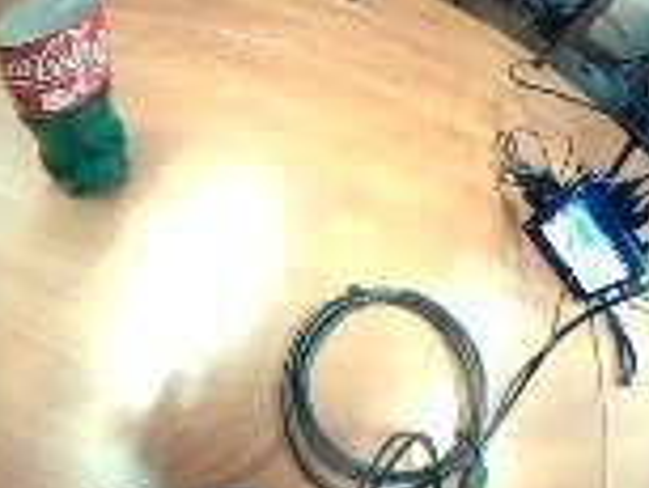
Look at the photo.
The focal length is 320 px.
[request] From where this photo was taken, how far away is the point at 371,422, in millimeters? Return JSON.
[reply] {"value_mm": 213}
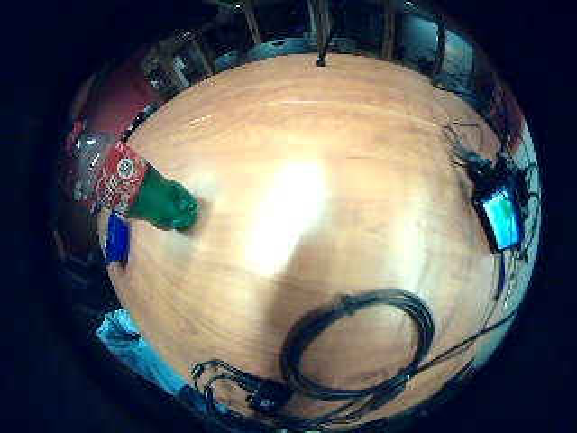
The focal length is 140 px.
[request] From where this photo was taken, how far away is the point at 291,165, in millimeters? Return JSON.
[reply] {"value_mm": 170}
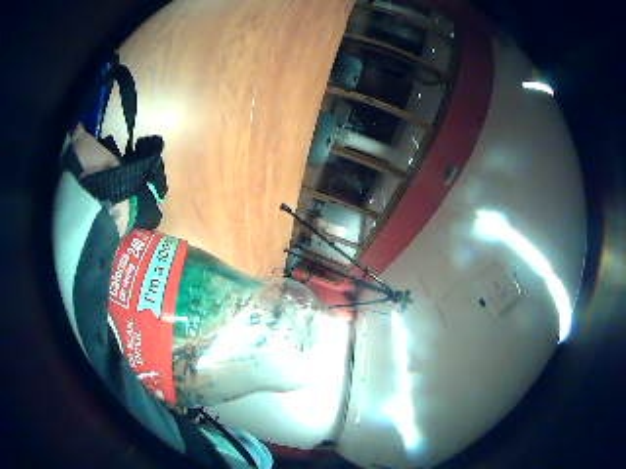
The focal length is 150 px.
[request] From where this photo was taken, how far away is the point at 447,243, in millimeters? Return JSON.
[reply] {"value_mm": 1255}
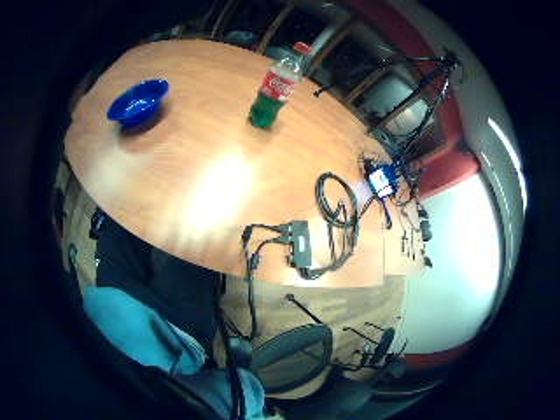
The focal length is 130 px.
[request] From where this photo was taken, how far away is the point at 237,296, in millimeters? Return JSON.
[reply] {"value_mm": 925}
